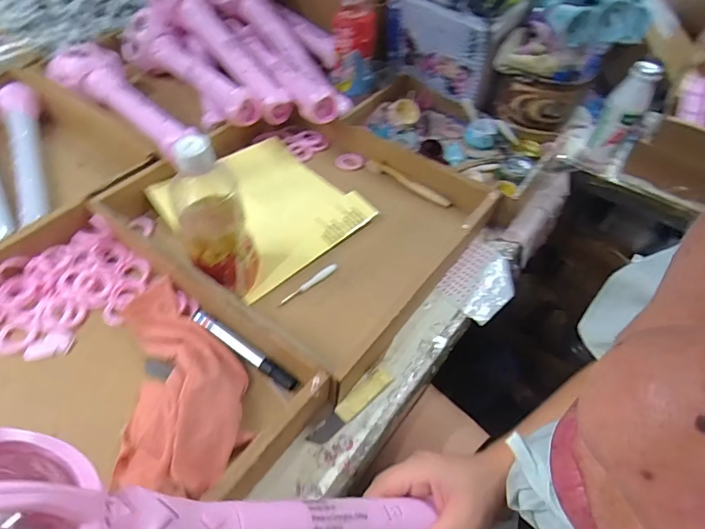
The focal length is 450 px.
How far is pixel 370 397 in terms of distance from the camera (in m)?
0.45

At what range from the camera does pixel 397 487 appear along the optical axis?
336 millimetres

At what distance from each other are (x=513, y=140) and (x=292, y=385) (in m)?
0.52

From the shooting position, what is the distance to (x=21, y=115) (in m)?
0.64

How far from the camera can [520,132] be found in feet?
2.34

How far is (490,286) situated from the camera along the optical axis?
55.5cm

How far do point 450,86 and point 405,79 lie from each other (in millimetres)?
82

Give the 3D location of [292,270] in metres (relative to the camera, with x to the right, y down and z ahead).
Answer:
(-0.072, 0.008, 0.538)

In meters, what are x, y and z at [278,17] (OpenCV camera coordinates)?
(-0.120, -0.400, 0.743)

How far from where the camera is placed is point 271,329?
0.44m

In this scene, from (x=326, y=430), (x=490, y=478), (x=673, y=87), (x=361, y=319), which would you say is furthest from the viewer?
(x=673, y=87)

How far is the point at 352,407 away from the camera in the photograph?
44.0 cm

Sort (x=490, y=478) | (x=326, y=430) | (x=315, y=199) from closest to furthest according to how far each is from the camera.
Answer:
(x=490, y=478) → (x=326, y=430) → (x=315, y=199)

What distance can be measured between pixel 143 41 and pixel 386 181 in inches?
18.24

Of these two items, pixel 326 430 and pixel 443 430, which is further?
pixel 443 430

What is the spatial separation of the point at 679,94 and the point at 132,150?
794 mm

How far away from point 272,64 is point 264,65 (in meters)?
0.01

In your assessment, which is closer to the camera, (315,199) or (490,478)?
(490,478)

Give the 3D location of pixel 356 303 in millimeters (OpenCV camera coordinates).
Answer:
(4, 45, 517)

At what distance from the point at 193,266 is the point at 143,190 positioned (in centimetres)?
16.2

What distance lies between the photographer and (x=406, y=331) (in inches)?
19.94

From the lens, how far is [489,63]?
673 mm

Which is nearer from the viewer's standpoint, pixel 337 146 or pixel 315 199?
pixel 315 199
